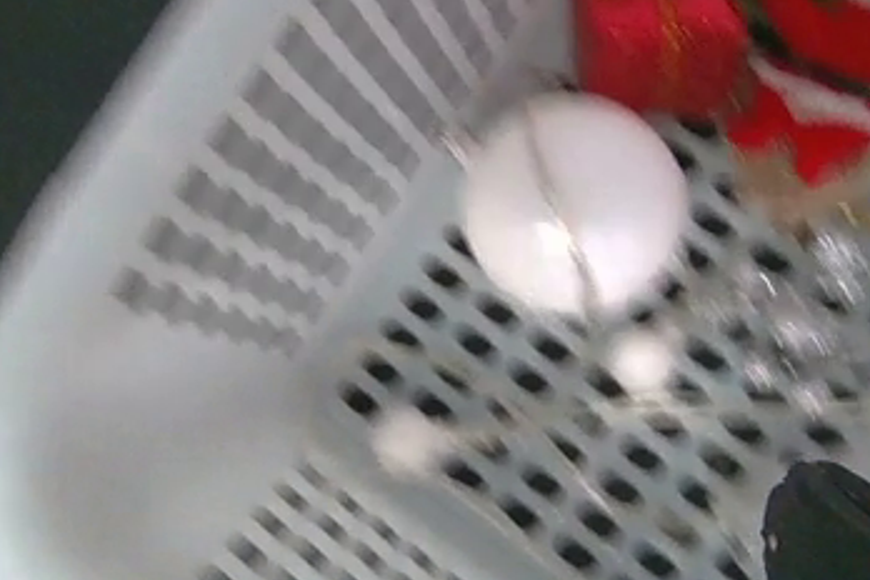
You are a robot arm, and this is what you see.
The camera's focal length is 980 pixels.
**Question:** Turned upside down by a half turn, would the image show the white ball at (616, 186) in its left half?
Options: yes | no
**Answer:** yes

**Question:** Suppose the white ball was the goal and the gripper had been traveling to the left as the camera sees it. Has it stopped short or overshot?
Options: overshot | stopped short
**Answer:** overshot

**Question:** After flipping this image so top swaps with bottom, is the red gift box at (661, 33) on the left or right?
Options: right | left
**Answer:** right

